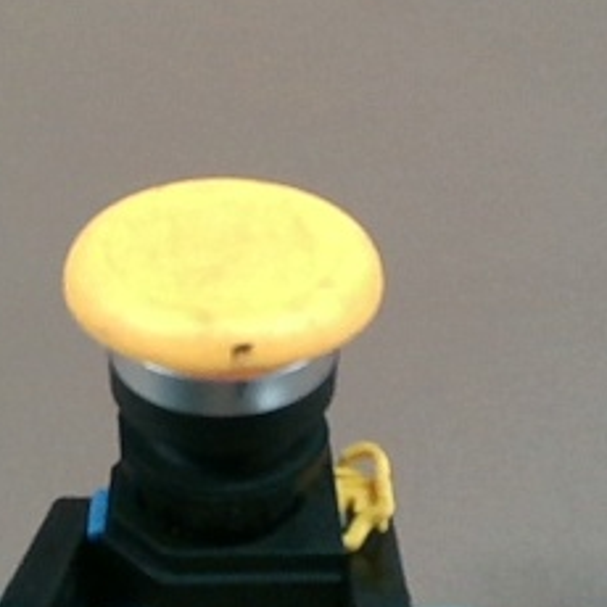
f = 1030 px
(1) How much is the width of the orange-capped push-button?
Solution: 0.038 m
(2) Along the viewing direction, how far away is the orange-capped push-button?
Solution: 0.120 m
